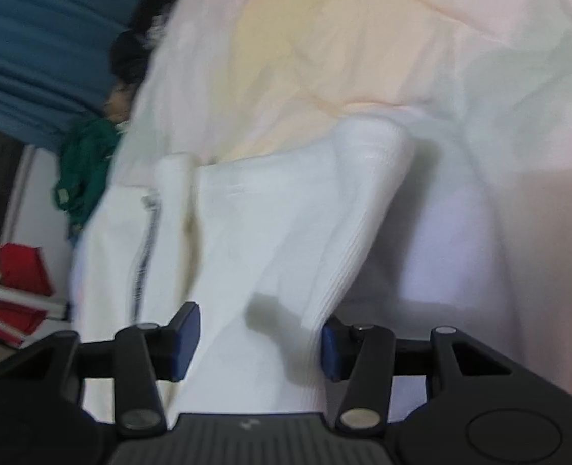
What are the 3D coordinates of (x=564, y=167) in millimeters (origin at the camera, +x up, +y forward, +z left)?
(30, 144, -136)

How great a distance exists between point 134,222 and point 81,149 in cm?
105.1

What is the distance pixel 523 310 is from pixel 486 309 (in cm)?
2.0

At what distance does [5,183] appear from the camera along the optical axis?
4.860ft

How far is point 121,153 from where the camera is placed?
624 millimetres

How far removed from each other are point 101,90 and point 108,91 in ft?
0.125

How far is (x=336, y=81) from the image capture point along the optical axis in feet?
0.948

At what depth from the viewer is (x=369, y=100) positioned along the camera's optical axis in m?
0.260

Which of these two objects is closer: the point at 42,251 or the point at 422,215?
the point at 422,215

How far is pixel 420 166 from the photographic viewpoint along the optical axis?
214 mm

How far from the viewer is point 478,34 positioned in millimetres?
194

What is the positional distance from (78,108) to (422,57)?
170.5 cm

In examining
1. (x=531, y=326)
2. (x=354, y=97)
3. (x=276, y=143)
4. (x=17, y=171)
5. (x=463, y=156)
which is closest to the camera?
(x=531, y=326)

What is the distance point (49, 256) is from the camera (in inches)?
62.64

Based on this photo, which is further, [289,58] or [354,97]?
[289,58]

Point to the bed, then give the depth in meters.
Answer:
(397, 8), 0.249 meters

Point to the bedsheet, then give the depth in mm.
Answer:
[372,8], 269 mm

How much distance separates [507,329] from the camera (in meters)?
0.154

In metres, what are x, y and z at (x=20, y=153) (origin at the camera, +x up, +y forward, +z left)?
(0.379, 1.458, 1.270)
